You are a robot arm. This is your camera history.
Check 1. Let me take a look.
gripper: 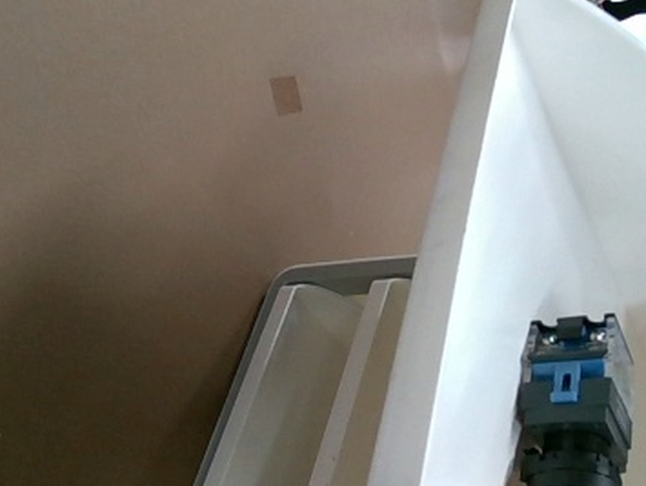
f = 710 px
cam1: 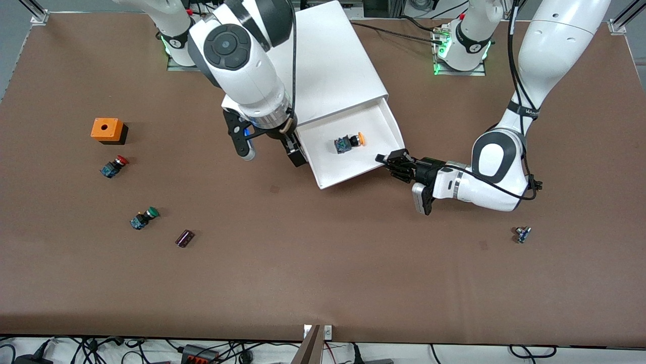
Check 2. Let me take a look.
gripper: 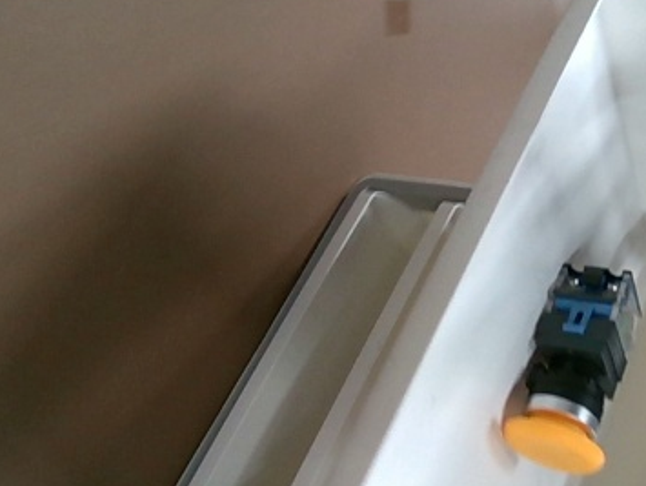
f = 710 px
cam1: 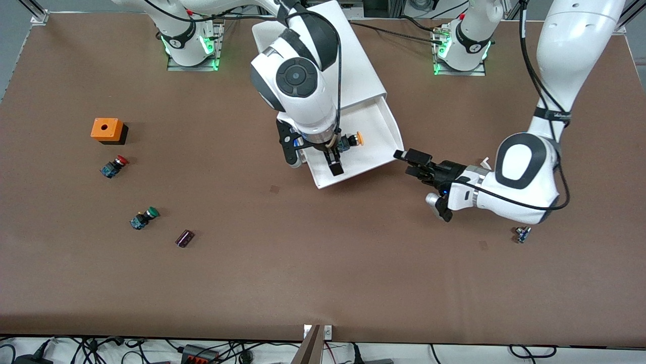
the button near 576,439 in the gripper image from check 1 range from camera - 20 cm
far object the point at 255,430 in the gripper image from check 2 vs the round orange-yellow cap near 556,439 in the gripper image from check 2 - the point at 255,430 in the gripper image from check 2
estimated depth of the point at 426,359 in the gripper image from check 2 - 20 cm
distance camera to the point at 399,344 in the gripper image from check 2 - 21 cm
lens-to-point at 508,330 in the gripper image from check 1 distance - 23 cm
